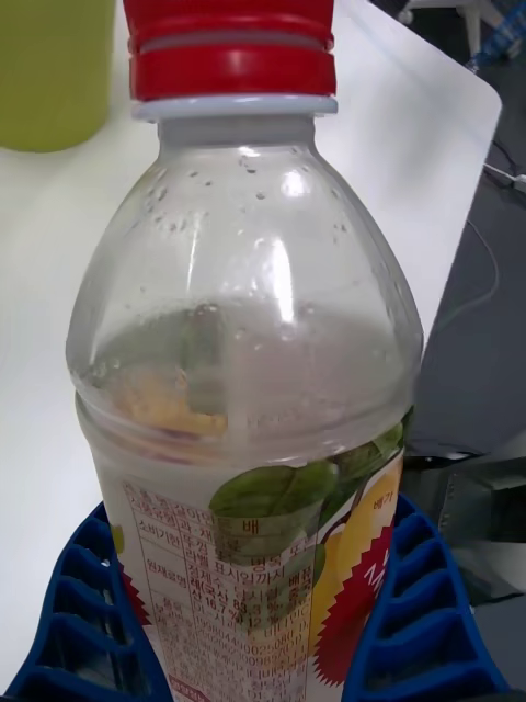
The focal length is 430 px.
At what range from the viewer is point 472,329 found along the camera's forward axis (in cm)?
167.6

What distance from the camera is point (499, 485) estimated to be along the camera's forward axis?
0.48 m

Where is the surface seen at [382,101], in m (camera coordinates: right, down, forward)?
(0.172, -0.357, 0.606)

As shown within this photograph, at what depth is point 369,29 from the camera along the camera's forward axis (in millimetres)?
650

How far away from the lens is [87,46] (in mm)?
349

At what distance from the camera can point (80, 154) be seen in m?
0.44

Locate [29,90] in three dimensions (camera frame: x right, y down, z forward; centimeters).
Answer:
(-19.4, -22.0, 35.7)

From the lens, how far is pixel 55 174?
1.386 feet

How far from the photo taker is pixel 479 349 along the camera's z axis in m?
1.66

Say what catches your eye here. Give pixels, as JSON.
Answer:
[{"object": "bottle", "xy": [248, 361]}]

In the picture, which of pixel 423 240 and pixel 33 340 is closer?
pixel 33 340

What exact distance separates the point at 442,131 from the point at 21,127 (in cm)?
55.2

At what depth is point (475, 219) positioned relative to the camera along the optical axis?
1881 mm

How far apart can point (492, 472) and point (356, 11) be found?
0.69 m

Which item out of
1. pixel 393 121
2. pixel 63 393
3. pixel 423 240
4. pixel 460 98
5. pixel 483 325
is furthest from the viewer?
pixel 483 325

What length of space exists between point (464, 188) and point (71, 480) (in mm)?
606

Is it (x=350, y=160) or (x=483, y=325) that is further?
(x=483, y=325)

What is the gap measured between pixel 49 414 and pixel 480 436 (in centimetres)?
154.3
